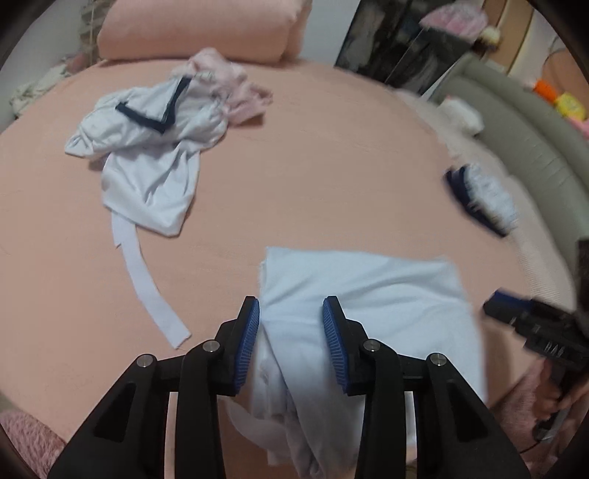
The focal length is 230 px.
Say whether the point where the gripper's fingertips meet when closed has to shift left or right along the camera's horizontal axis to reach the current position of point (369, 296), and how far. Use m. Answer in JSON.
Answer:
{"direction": "right", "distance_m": 0.057}

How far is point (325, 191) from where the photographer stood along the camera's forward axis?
0.841 feet

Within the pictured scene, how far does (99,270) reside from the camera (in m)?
0.132

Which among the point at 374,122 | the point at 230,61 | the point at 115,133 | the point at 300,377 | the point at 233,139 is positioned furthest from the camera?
the point at 230,61

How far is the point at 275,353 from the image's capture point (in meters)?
0.122

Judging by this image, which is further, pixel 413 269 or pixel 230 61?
pixel 230 61

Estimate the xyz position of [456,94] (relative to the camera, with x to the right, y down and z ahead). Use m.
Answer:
(0.977, -0.877, 0.834)

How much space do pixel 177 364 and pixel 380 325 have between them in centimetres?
12.7

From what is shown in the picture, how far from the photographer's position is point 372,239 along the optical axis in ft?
0.762

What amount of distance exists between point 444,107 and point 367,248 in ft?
3.931

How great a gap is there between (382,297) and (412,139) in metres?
0.559

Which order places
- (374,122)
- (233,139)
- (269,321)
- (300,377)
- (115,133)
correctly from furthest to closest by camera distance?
(374,122) > (233,139) > (115,133) > (269,321) > (300,377)

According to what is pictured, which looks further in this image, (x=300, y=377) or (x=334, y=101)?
(x=334, y=101)

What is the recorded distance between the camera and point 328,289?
0.151 meters

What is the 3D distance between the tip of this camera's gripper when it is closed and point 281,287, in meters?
0.022

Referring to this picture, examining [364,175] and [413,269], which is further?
[364,175]

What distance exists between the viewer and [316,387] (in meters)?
0.110

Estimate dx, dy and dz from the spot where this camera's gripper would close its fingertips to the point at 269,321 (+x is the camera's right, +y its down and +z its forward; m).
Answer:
(-0.012, 0.013, 0.004)

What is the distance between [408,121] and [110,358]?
3.002 ft

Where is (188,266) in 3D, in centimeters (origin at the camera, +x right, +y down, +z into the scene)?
(-7.6, 1.7, 15.9)

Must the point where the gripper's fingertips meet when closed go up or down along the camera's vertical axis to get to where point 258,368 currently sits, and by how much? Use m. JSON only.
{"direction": "down", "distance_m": 0.040}

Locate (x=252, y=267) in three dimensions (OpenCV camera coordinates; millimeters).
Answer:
(-29, 18, 174)

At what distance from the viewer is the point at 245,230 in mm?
194

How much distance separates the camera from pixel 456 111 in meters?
0.756

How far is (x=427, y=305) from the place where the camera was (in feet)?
0.509

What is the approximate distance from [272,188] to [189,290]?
137 millimetres

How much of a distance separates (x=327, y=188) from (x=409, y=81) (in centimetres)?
218.3
